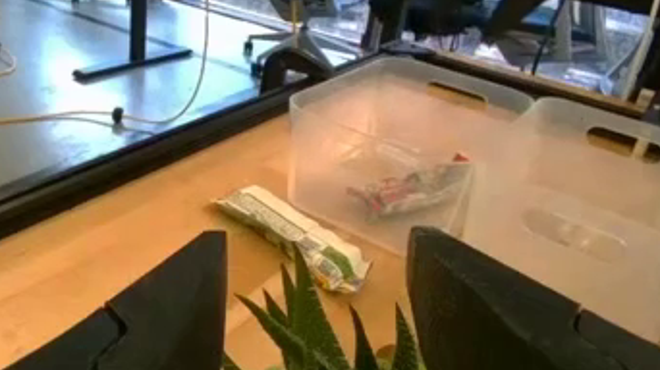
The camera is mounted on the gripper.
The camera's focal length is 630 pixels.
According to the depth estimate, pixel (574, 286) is 40.0 cm from the camera.
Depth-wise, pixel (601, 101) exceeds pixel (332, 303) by 41.6 cm.
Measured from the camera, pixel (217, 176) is 50.2 cm away.
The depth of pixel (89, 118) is 229.9 cm.
